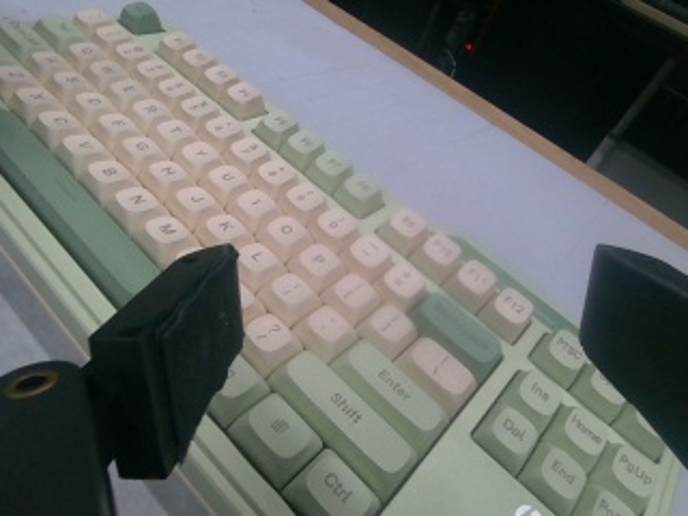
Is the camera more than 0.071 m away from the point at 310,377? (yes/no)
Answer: Yes
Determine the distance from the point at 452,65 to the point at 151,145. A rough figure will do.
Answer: My estimate is 1.71 m.
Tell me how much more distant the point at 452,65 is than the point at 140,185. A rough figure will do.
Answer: The point at 452,65 sits 1.51 m further back.
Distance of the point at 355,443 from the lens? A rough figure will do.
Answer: Roughly 0.14 m.
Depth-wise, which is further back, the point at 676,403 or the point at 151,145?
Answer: I think the point at 151,145.
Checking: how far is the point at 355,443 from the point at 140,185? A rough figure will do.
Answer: About 0.13 m.
